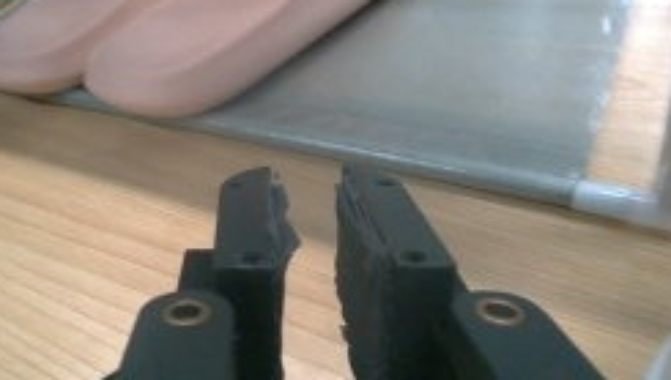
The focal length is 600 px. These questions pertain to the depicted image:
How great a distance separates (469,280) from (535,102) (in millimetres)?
96

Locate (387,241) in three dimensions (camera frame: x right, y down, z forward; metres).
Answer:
(0.007, 0.007, 0.085)

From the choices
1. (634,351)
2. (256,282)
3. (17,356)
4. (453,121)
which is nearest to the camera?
(256,282)

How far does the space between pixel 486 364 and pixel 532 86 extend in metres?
0.226

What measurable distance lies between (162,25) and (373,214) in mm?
239

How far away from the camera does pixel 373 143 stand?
25.8cm

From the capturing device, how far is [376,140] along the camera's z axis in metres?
0.259

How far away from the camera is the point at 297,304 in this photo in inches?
8.21

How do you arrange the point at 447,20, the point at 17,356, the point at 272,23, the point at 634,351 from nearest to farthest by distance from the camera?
1. the point at 634,351
2. the point at 17,356
3. the point at 272,23
4. the point at 447,20

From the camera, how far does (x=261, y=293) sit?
7.8 centimetres

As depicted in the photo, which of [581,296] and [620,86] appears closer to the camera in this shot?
[581,296]

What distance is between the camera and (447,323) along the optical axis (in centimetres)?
7.8

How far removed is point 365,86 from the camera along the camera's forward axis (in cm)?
29.1

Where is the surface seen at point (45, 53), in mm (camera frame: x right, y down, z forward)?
(-158, -75, 304)

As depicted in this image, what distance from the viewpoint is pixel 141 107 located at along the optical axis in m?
0.270

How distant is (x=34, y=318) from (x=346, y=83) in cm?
17.7

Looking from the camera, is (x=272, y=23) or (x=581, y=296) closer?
(x=581, y=296)

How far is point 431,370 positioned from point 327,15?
259 mm

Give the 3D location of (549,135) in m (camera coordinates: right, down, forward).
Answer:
(0.083, -0.022, 0.248)

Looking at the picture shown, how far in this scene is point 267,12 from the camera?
11.53 inches

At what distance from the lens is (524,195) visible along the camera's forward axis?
0.228 m
